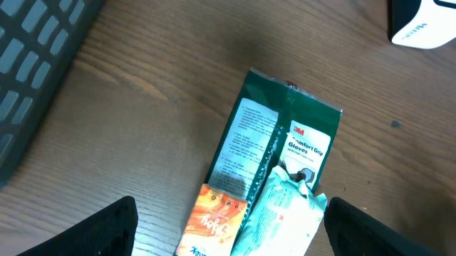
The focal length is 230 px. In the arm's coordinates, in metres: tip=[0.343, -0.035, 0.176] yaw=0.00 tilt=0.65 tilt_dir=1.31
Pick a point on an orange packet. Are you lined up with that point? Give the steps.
Orange packet: at (209, 234)
Where the gripper would land, going straight down: (197, 182)
Error right in the image ≈ 0.011 m
Error up in the image ≈ -0.049 m
Image right, in the arm's axes = (cos(yaw), sin(yaw)) = (cos(0.00), sin(0.00)) = (1.000, 0.000)
Image up, in the arm's axes = (-sin(yaw), cos(yaw)) = (0.000, 1.000)
Move = error right * image right + error up * image up = 0.011 * (1.000, 0.000) + (-0.049) * (0.000, 1.000) = (0.011, -0.049) m
New position = tip + move = (0.343, -0.035) + (0.011, -0.049) = (0.354, -0.084) m
Length of the move = sqrt(0.011^2 + (-0.049)^2) = 0.050 m
Lined up (within 0.02 m)? 0.050 >= 0.02, so no
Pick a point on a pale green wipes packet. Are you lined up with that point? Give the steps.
Pale green wipes packet: at (286, 217)
Where the gripper would land, going straight down: (197, 182)
Error right in the image ≈ 0.092 m
Error up in the image ≈ -0.036 m
Image right, in the arm's axes = (cos(yaw), sin(yaw)) = (cos(0.00), sin(0.00)) = (1.000, 0.000)
Image up, in the arm's axes = (-sin(yaw), cos(yaw)) = (0.000, 1.000)
Move = error right * image right + error up * image up = 0.092 * (1.000, 0.000) + (-0.036) * (0.000, 1.000) = (0.092, -0.036) m
New position = tip + move = (0.343, -0.035) + (0.092, -0.036) = (0.435, -0.071) m
Length of the move = sqrt(0.092^2 + (-0.036)^2) = 0.099 m
Lined up (within 0.02 m)? 0.099 >= 0.02, so no
